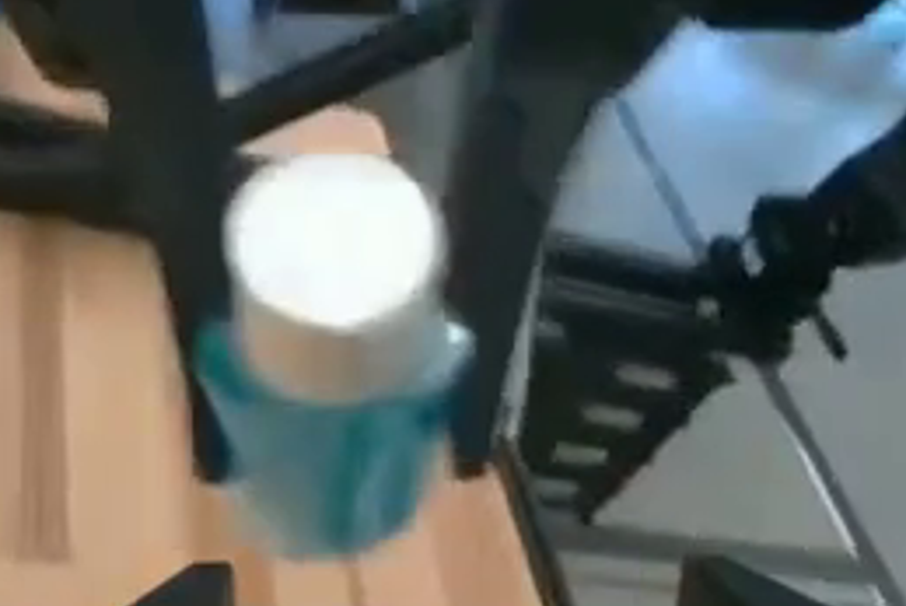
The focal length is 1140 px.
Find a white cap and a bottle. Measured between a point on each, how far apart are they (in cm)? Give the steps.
White cap: at (334, 232), depth ≈ 11.8 cm
Bottle: at (334, 362), depth ≈ 12.1 cm
Offset across the image ≈ 1.3 cm
Depth offset = 12.1 - 11.8 = 0.3 cm
Distance = √(offset across the image² + depth offset²) = √(1.3² + 0.3²) = 1.3 cm
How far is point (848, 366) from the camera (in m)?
2.660
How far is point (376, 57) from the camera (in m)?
0.569
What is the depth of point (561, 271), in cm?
74.4
